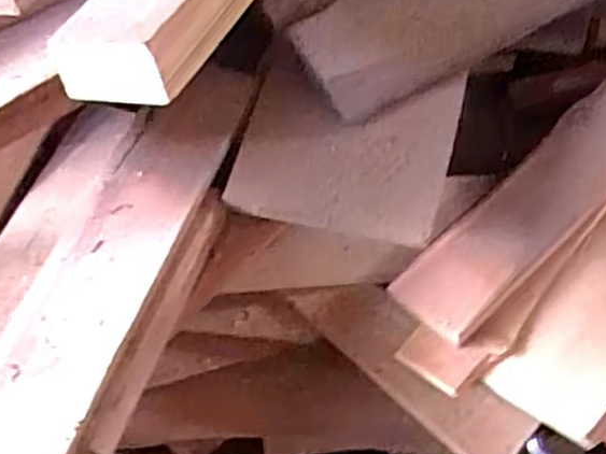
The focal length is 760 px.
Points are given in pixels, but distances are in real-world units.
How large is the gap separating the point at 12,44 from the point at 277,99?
0.360 meters

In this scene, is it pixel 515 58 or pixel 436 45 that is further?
pixel 515 58

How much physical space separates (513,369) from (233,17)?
591 millimetres

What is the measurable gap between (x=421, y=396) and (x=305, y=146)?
380 millimetres

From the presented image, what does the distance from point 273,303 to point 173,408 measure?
219 millimetres

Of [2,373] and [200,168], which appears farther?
[200,168]

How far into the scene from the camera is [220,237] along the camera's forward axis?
1.029 metres

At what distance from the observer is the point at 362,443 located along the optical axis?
1.178 m

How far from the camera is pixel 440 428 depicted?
1056 millimetres

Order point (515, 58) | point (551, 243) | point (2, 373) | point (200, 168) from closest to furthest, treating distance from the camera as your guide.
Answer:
point (2, 373)
point (200, 168)
point (551, 243)
point (515, 58)

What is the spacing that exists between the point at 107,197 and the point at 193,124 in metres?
0.157

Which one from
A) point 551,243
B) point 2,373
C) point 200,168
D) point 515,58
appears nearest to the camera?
point 2,373

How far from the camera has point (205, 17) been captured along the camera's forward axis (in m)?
0.770

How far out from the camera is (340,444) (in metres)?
1.189

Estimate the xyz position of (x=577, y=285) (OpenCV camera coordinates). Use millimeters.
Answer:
(378, 82, 1089)

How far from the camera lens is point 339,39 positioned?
1.044 meters

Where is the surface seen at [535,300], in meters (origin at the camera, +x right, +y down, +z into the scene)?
(0.318, 0.102, 1.077)

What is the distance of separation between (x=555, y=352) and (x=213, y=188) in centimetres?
50.9

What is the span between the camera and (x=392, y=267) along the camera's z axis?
1.083m

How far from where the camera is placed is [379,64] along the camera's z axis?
105.3 cm

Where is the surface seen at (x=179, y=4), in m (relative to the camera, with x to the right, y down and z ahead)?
(-0.121, -0.217, 0.752)

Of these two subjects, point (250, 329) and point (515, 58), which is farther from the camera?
point (515, 58)

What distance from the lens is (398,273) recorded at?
1091 millimetres
